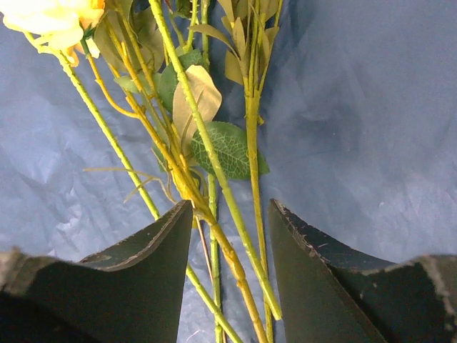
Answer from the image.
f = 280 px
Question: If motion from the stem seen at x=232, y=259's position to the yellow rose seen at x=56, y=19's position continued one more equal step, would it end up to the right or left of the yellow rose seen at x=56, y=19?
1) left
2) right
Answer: 1) left

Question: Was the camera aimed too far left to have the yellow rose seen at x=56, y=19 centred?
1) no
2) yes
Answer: 1) no

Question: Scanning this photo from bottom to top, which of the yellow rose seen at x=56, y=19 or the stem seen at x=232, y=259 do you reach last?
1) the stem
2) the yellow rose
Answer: 2) the yellow rose

